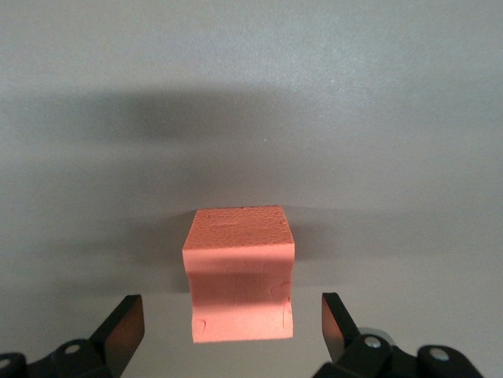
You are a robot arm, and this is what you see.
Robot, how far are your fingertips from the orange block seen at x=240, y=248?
29 millimetres from the fingertips.
